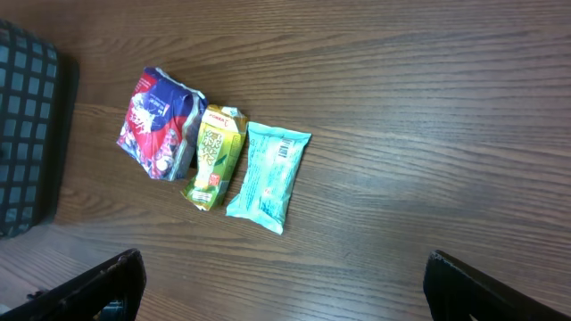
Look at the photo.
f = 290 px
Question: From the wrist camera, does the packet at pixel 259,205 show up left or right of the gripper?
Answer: Should be left.

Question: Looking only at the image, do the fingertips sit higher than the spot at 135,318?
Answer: Yes.

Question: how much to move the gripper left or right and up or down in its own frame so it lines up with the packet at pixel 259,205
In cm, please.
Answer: Aligning the claw with the packet at pixel 259,205 in the end effector's frame takes 3.2 centimetres to the left and 13.7 centimetres down.

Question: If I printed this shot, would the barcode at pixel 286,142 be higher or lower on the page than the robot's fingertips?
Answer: In the shot, the barcode at pixel 286,142 appears higher than the robot's fingertips.

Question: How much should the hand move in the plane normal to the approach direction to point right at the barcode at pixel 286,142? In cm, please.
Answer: The gripper should go 0.3 centimetres to the right and 6.2 centimetres down.

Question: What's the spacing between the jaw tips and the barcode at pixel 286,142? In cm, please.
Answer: Close to 27.7 centimetres.

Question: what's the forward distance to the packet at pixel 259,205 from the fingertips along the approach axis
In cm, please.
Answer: Roughly 24.1 centimetres.

